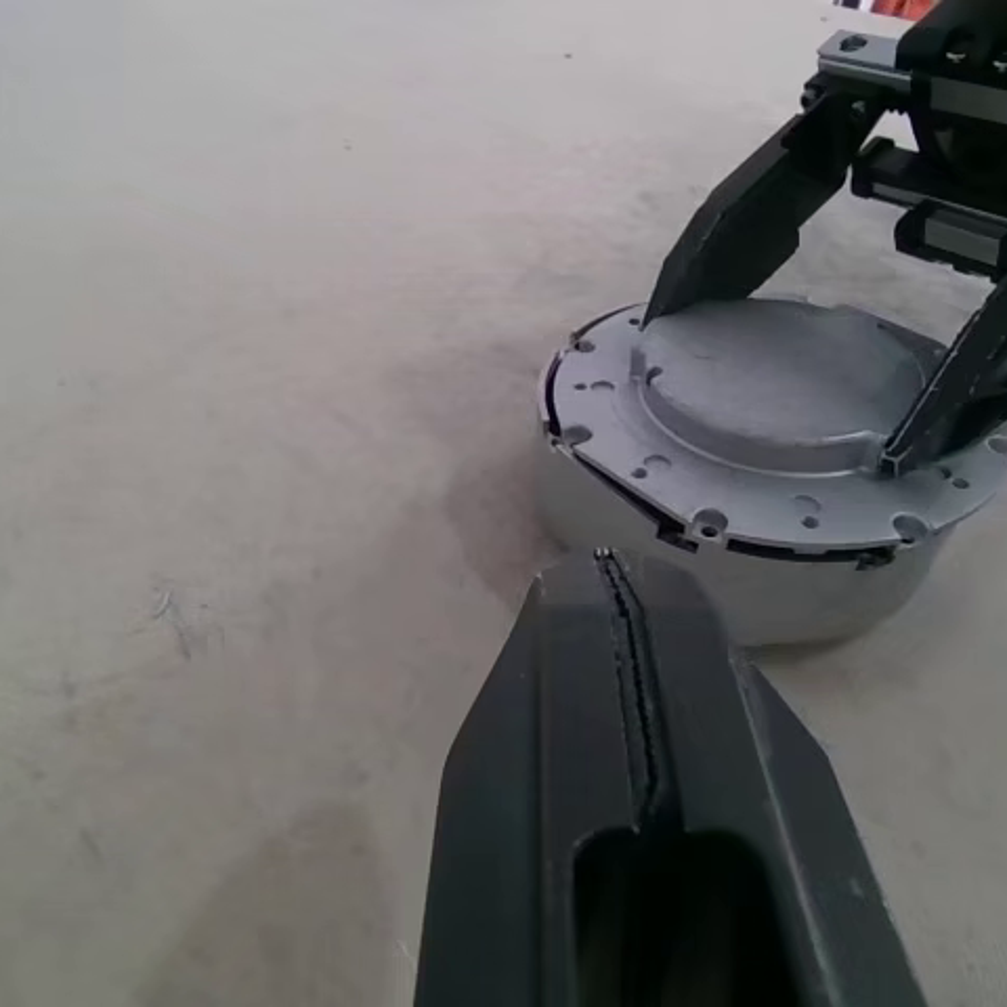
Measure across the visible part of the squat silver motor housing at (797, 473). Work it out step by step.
Actual span ≈ 9.0 cm
Opposite edges: (540, 473), (1005, 473)
Apparent span = 1005 - 540 = 465 px
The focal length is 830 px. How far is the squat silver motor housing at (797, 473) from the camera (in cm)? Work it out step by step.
Distance from the camera = focal length × actual span / apparent span = 830 × 9.0 / 465 = 16.1 cm
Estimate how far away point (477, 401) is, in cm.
21.3
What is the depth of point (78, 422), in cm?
19.2
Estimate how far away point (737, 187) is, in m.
0.198
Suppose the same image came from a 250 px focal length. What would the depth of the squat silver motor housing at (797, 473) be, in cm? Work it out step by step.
Distance from the camera = focal length × actual span / apparent span = 250 × 9.0 / 465 = 4.8 cm
